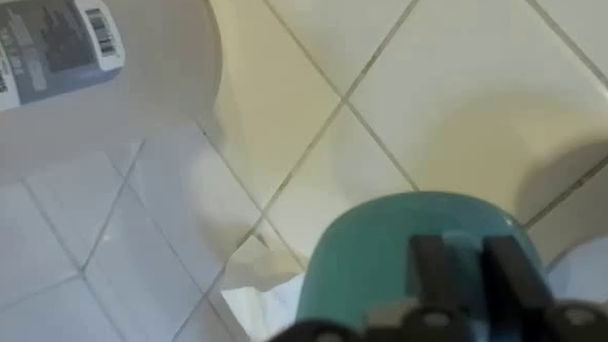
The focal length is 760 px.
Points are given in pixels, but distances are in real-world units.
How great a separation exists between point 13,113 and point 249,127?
14.1cm

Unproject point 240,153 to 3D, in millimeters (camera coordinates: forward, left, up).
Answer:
(476, 39, 10)

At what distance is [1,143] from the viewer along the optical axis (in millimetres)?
374

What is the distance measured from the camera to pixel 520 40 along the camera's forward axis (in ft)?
1.049

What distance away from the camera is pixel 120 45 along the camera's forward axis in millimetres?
406

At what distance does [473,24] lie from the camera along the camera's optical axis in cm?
33.4

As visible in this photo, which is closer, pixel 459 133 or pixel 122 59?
pixel 459 133

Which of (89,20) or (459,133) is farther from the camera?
(89,20)

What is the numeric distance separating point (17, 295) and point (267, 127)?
316 mm

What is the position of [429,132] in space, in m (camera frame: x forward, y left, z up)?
(0.367, -0.061, 0.019)

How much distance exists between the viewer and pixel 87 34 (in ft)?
1.289

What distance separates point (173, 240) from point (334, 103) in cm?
21.0

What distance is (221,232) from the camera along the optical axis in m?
0.515

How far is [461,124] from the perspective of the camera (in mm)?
353

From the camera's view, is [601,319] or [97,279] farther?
[97,279]

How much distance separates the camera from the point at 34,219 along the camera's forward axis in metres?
0.691

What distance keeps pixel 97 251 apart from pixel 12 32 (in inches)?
12.44
